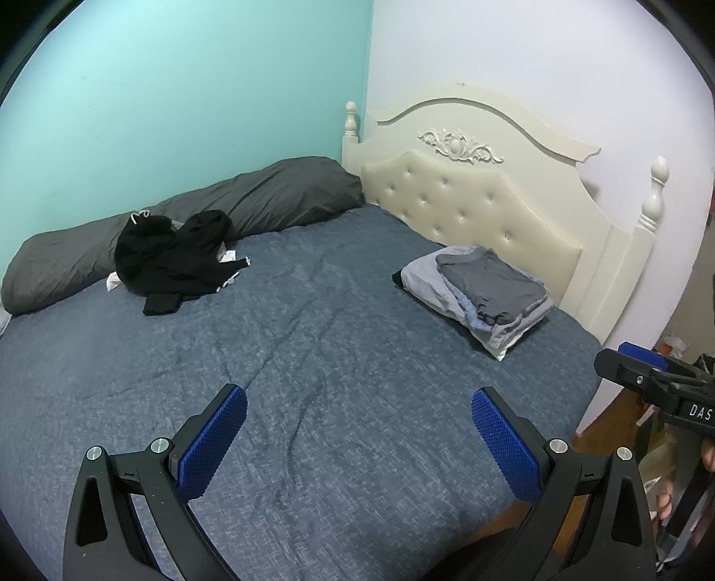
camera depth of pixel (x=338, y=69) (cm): 105.1
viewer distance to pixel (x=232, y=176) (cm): 110.6
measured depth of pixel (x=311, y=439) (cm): 42.7
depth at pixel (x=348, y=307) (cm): 73.2
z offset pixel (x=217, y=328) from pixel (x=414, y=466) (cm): 25.0
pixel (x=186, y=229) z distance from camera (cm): 80.4
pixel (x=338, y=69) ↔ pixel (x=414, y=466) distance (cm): 163.3
